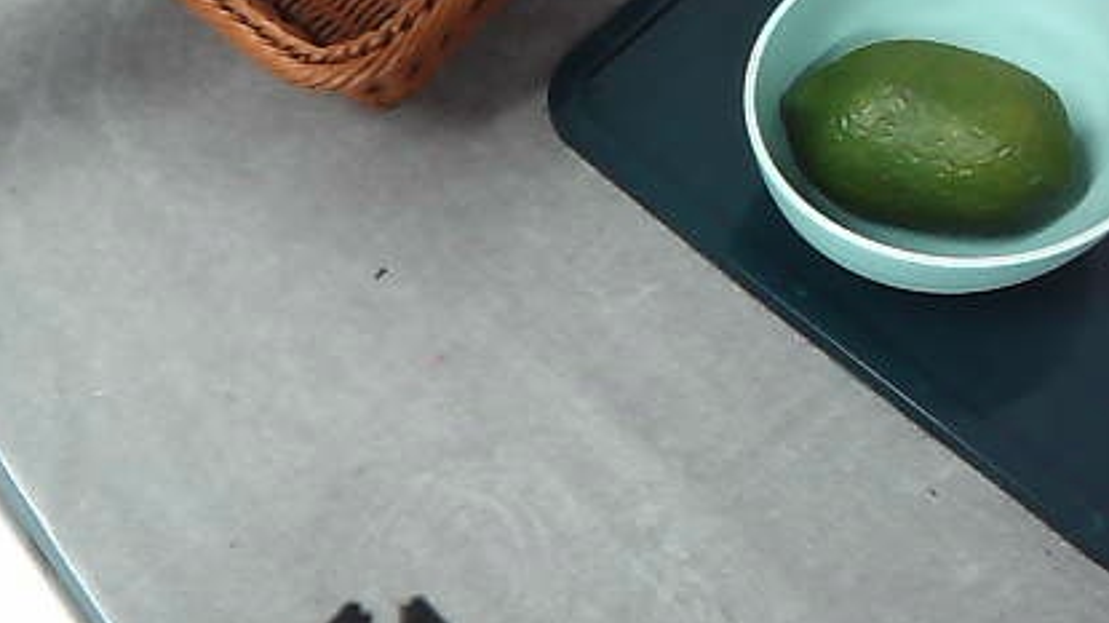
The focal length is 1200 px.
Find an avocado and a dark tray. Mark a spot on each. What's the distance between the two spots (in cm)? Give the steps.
Avocado: pixel (933, 132), depth: about 35.9 cm
Dark tray: pixel (1080, 426), depth: about 36.2 cm
Offset in the image plane: about 9.9 cm
Depth offset = 36.2 - 35.9 = 0.3 cm
Straight-line distance = sqrt(offset in the image plane^2 + depth offset^2) = sqrt(9.9^2 + 0.3^2) = 9.9 cm
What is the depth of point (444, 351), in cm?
42.7
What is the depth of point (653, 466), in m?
0.392
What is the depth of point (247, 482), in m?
0.424
